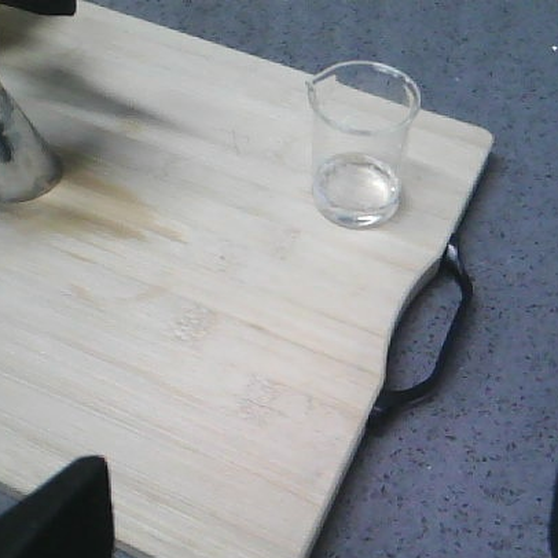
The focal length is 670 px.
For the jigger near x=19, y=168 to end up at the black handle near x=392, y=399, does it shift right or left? right
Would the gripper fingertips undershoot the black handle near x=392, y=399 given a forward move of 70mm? yes
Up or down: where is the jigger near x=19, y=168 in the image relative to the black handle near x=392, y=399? up
